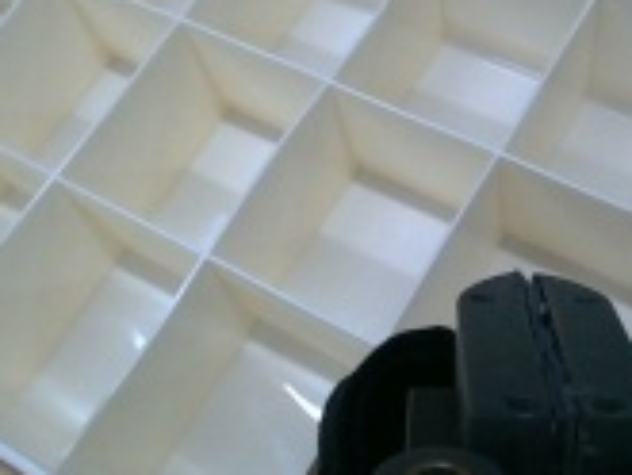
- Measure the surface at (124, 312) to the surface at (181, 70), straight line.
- 3.2 in.
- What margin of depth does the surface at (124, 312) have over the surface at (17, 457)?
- 4.0 in.
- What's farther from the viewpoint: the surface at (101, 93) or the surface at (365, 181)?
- The surface at (101, 93).
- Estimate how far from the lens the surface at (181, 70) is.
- 11.3 in.
